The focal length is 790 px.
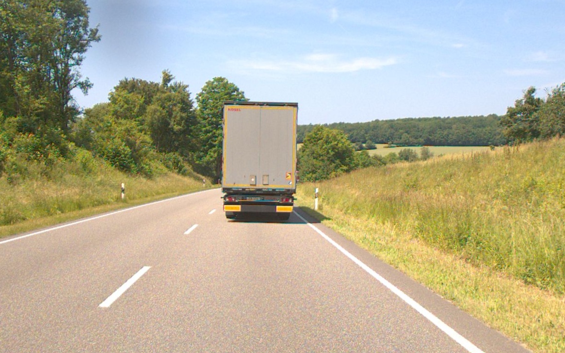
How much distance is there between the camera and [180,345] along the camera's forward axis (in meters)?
7.20

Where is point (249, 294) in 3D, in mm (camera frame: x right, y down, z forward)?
(-428, 1467, 10296)

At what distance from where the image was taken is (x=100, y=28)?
70965 millimetres

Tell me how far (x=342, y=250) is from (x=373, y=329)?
344 inches

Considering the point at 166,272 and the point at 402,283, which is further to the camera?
the point at 166,272

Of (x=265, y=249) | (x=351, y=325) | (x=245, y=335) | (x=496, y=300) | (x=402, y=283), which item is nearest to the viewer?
(x=245, y=335)

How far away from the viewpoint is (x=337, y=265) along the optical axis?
46.0 ft

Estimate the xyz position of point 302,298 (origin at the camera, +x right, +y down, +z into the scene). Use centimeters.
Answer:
(26, 150, 1022)

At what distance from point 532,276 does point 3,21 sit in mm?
56138

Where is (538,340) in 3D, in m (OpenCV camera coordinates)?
(2.37, 1.45, 7.39)

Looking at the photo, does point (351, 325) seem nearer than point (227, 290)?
Yes

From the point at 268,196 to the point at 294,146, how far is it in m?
4.09

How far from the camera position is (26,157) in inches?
1601

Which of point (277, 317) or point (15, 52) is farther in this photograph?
point (15, 52)

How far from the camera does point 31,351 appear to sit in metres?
6.82

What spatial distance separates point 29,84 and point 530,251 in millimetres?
54204

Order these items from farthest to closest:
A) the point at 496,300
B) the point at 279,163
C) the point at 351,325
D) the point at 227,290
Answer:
the point at 279,163 → the point at 227,290 → the point at 496,300 → the point at 351,325

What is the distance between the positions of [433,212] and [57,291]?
37.9 feet

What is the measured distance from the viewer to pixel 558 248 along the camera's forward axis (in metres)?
11.6

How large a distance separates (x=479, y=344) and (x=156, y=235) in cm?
1392

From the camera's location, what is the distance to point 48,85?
202 feet

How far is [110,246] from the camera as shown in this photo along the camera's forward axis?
17.0 m

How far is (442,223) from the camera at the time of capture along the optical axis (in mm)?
18140
